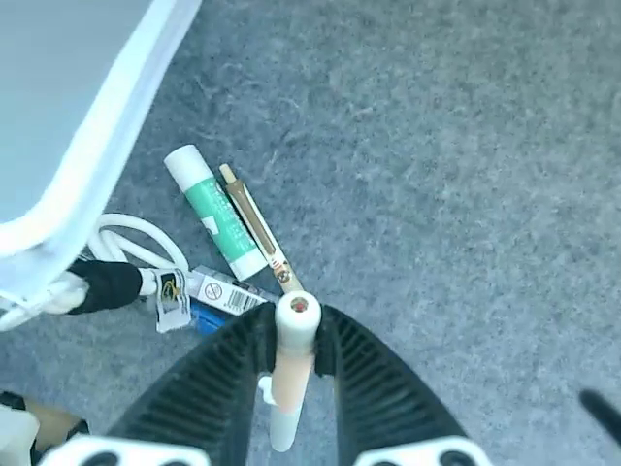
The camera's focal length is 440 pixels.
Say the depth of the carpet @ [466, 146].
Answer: Estimated at 25.1 centimeters.
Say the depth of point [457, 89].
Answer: Estimated at 24.9 centimeters.
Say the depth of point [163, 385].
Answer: Estimated at 9.2 centimeters.
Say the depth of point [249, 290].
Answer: Estimated at 25.6 centimeters.
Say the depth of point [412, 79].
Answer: Estimated at 24.9 centimeters.
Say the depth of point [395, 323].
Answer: Estimated at 26.6 centimeters.
